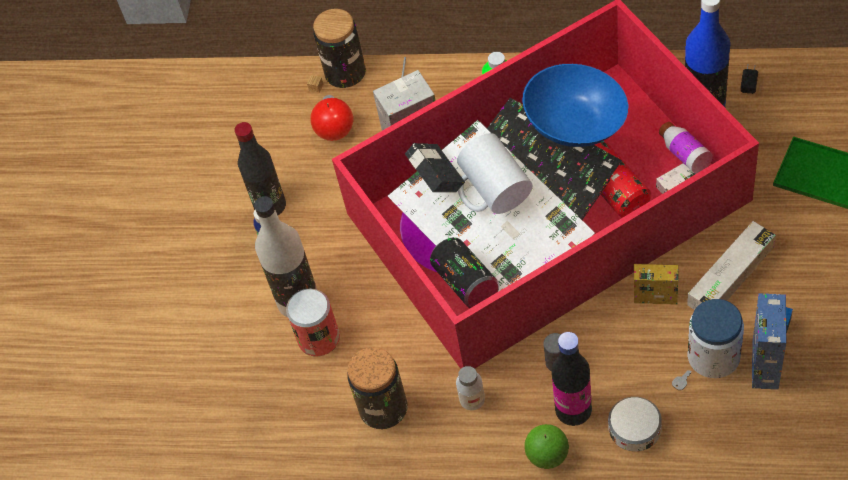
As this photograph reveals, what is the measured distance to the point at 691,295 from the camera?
100.82 inches

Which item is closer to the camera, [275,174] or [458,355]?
[458,355]

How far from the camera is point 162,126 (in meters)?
2.94

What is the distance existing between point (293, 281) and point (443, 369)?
0.29m

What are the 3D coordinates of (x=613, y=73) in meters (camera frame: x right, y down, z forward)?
(0.355, -0.312, 2.880)

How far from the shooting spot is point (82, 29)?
407.9 cm

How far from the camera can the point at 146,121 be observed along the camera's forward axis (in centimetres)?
295.2

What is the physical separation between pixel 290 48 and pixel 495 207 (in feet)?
4.99

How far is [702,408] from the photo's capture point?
2.49 metres

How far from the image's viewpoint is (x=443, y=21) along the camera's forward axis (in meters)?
3.95

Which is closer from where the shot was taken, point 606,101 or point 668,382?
point 668,382

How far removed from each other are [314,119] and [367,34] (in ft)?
3.83

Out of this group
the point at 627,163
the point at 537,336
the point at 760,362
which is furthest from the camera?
the point at 627,163

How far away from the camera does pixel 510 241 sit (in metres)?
2.61

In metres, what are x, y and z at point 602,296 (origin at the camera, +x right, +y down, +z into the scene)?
(0.305, 0.097, 2.626)

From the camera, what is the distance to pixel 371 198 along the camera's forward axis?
2.77 meters

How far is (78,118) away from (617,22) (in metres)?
1.05
